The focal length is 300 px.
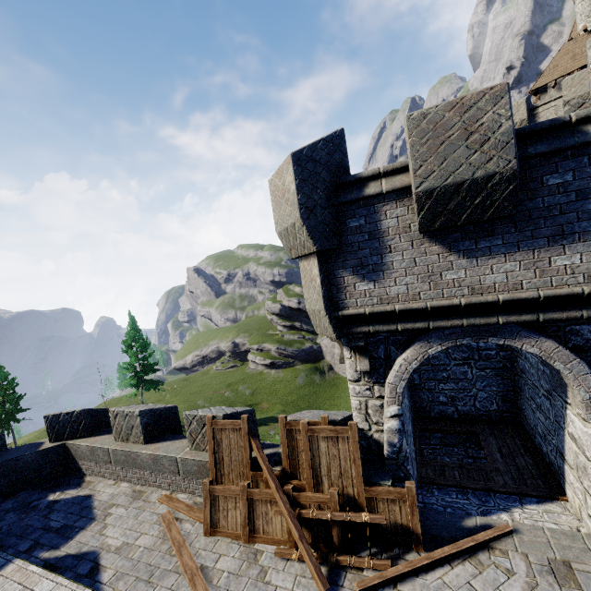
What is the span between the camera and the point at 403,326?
215 inches

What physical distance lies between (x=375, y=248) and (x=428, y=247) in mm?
884

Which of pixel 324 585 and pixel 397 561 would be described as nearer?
pixel 324 585

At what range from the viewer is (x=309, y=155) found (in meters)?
5.40

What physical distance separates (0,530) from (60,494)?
1.30 metres

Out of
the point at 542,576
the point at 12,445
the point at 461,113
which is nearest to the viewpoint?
the point at 461,113

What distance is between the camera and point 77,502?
8156mm

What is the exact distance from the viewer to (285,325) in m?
64.3

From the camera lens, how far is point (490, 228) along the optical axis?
4727mm

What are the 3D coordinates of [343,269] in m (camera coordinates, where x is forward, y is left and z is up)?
(5.71, -0.92, 0.51)

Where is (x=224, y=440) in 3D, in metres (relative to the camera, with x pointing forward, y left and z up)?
(6.96, 1.66, -3.40)

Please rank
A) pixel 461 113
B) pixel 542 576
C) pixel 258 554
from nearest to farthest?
pixel 461 113 → pixel 542 576 → pixel 258 554

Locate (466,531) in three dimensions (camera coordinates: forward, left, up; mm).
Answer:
(5535, -3209, -4419)

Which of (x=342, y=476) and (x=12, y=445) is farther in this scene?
(x=12, y=445)

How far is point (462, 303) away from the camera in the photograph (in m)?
4.95

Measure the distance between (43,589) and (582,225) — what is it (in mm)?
9833

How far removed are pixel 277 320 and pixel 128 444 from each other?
183ft

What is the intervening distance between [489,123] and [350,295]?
332cm

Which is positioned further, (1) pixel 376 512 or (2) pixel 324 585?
(1) pixel 376 512

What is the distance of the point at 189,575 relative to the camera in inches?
216

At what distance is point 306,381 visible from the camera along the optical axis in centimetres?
5253

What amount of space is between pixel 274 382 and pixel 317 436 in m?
48.6

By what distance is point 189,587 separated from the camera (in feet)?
17.4
